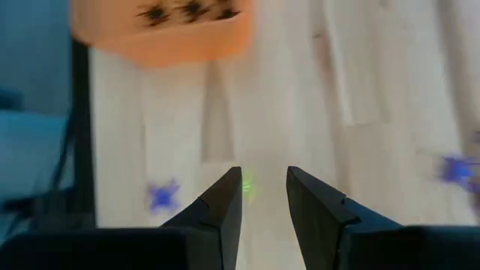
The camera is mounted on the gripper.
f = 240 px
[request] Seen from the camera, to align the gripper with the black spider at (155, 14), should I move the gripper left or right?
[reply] left
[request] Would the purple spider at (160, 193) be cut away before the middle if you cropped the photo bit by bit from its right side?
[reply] no
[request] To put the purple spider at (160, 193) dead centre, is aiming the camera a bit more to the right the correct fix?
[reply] no
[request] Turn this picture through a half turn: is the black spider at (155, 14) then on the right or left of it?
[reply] right
